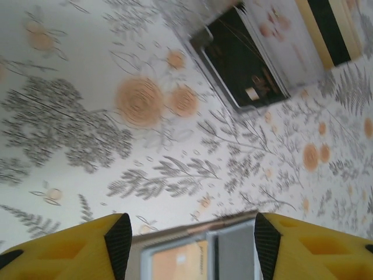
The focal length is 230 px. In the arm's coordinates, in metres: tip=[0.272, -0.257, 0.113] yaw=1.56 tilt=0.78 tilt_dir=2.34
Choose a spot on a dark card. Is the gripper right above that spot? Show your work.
Dark card: at (332, 32)
Spot straight below the gripper: (119, 193)
Gap right in the picture ≈ 0.146 m
Gap up in the picture ≈ 0.127 m
Picture right, in the arm's axes = (cos(yaw), sin(yaw)) = (cos(1.56), sin(1.56)) = (0.011, 1.000)
Picture up, in the arm's axes = (-sin(yaw), cos(yaw)) = (-1.000, 0.011)
Move = gap right · picture right + gap up · picture up = 0.146 · (0.011, 1.000) + 0.127 · (-1.000, 0.011) = (-0.125, 0.147) m
New position = tip + move = (0.272, -0.257) + (-0.125, 0.147) = (0.147, -0.110) m
Length of the move = √((-0.125)² + 0.147²) = 0.193 m
Lined up (within 0.02 m)? 0.193 ≥ 0.02, so no
